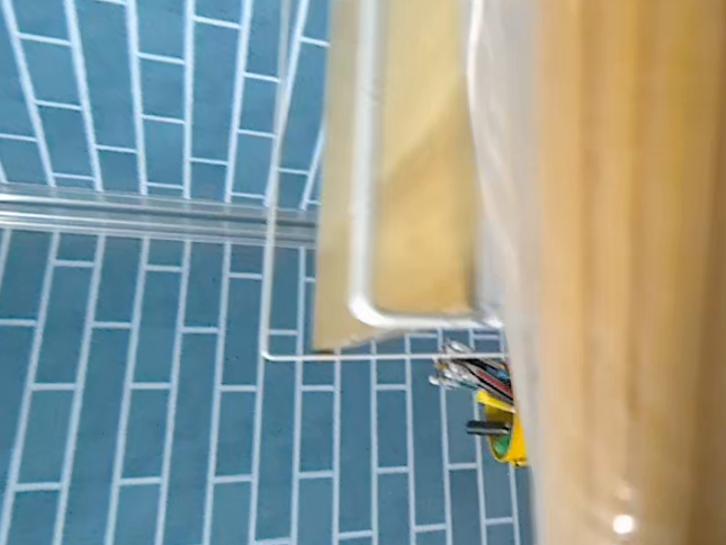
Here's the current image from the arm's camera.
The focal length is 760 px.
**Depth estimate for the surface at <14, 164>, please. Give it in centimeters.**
90.7 centimeters

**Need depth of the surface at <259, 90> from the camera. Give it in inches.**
30.9 inches

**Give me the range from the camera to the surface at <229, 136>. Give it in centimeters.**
85.4 centimeters

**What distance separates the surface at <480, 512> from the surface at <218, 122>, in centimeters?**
48.5 centimeters

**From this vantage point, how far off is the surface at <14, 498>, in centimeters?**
85.0 centimeters

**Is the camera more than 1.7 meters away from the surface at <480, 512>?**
no

